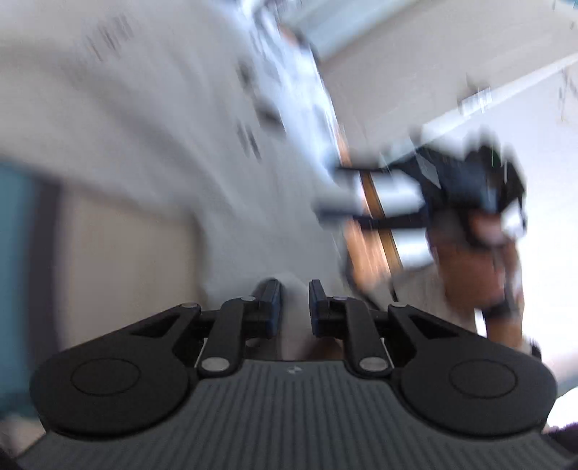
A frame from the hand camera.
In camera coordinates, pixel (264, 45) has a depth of 42.8cm.
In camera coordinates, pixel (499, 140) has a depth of 105.8cm.
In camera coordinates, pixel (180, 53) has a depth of 25.6cm.
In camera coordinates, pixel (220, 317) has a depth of 8.5cm.
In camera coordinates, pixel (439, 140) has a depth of 126.6cm.
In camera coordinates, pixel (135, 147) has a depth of 18.8cm.
